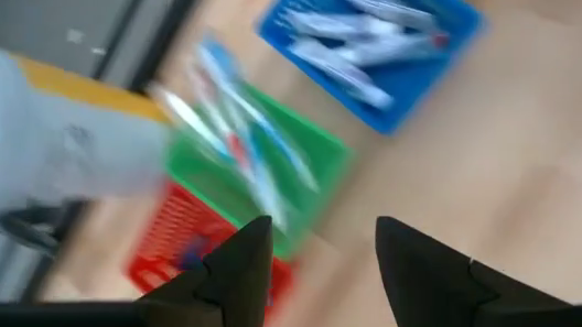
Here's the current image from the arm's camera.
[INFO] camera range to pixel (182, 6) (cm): 39.9
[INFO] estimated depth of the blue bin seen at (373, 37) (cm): 31.5
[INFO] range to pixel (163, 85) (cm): 41.9
